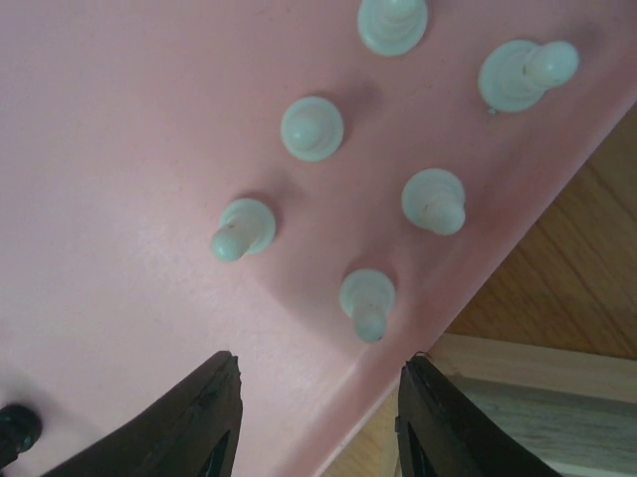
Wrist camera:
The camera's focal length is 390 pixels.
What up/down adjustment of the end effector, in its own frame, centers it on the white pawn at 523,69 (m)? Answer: up 0.069
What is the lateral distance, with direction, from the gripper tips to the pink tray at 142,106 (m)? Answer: left 0.049
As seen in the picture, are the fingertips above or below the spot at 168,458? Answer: Above
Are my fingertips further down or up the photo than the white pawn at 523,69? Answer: Down
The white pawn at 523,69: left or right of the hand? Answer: right
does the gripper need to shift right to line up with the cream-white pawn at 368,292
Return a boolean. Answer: True
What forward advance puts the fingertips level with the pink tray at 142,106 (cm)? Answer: 3.7
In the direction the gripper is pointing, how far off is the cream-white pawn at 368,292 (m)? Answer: 0.018
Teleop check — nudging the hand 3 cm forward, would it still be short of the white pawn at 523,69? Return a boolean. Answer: False
